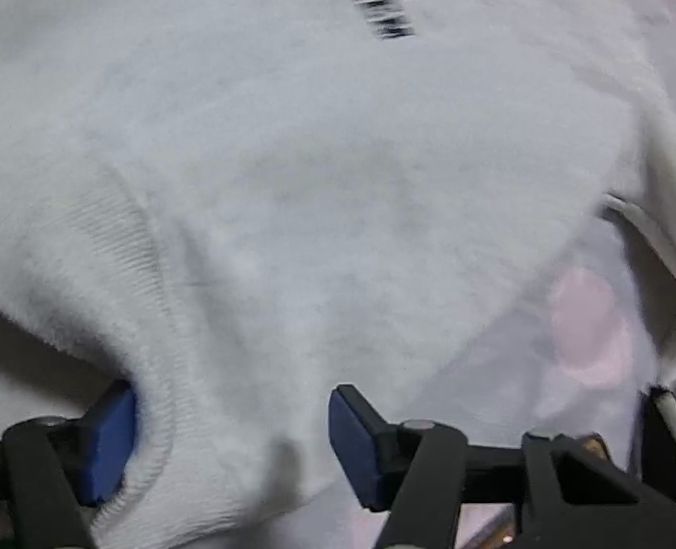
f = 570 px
**Question:** What's the depth of pixel (487, 121) in this frame (cm)?
**Answer:** 27.9

**Question:** Is it the case that pixel (362, 22) is closer to the camera than pixel (492, 13)? Return a boolean.
**Answer:** true

**Question:** Check if pixel (604, 259) is closer to camera than pixel (492, 259). Return a boolean.
**Answer:** false

**Question:** how much deeper in the frame is pixel (629, 393) than pixel (246, 74)
(in cm)
**Answer:** 7.7

**Question:** What is the direct line distance between pixel (246, 74) and pixel (492, 13) (cm)?
**Answer:** 19.6

